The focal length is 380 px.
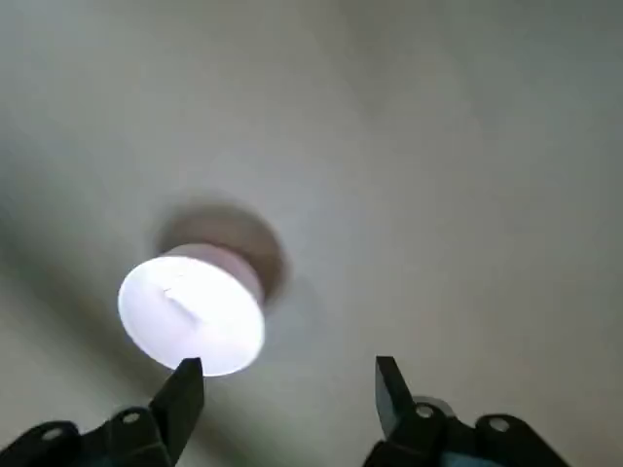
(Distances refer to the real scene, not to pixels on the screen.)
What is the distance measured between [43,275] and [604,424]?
1.774ft

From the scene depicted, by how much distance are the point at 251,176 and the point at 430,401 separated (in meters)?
0.271

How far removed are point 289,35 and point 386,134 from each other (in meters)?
0.087

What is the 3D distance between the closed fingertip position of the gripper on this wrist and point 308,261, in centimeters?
15.5

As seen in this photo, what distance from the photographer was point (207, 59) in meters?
0.244

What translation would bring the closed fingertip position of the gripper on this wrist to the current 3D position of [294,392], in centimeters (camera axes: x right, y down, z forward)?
(-1.0, 10.5, 22.6)

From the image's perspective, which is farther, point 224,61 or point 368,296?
point 368,296

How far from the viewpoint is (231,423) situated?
41.9 cm

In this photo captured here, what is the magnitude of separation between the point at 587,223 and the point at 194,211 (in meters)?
0.289

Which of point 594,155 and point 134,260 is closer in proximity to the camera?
point 594,155

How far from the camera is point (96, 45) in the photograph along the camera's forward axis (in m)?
0.249

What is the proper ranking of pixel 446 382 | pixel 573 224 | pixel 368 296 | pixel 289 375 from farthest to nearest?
pixel 289 375, pixel 446 382, pixel 368 296, pixel 573 224

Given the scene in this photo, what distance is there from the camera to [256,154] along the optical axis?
0.886 feet

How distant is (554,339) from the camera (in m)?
0.310

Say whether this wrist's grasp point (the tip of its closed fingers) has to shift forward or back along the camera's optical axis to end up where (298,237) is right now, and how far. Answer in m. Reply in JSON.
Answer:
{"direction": "forward", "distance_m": 0.142}

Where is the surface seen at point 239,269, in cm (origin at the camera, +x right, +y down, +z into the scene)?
(-5.8, 2.8, 30.2)

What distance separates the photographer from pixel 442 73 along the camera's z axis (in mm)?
230

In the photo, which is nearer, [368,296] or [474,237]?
[474,237]

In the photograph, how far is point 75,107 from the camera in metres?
0.272

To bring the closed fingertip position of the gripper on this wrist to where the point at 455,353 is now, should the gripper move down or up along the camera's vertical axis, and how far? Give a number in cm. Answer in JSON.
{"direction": "down", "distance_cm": 5.0}

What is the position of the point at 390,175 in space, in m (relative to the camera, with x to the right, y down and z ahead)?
(0.055, -0.042, 0.264)

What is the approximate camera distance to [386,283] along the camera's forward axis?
1.005 ft

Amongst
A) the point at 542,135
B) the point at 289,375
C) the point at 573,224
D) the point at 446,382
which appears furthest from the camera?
the point at 289,375

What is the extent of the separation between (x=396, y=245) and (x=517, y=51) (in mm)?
147

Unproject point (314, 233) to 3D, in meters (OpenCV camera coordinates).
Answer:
(0.002, -0.001, 0.294)

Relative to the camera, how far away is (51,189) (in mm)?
307

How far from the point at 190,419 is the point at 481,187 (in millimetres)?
227
